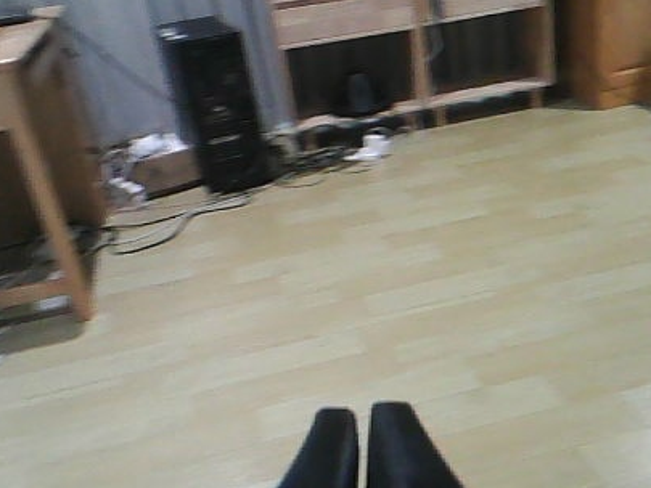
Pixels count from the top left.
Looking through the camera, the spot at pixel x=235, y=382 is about 1.83 m away.
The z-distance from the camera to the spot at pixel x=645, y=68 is 3.37 m.
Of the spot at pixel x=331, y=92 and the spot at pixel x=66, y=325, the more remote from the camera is the spot at pixel x=331, y=92.
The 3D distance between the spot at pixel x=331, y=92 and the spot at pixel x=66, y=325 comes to 1.86 m.
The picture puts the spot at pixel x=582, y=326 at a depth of 1.83 m.
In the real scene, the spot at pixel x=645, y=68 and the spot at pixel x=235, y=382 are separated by 2.45 m, point to point.
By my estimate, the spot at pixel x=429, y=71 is 3.69 m from the camera.
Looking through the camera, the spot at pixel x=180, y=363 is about 1.95 m away.
